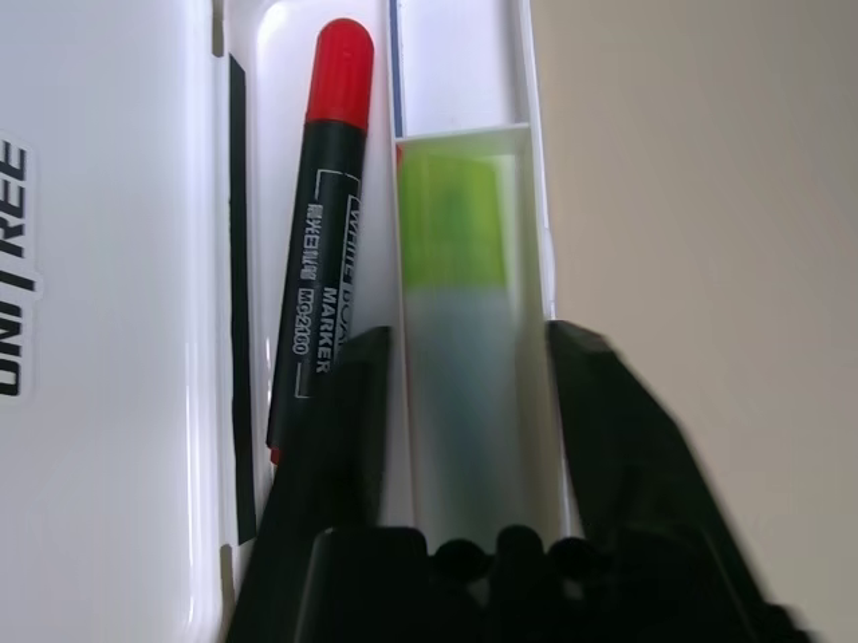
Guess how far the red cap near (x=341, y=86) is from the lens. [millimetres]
Roughly 145 millimetres.
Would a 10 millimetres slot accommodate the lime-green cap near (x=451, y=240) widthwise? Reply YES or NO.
NO
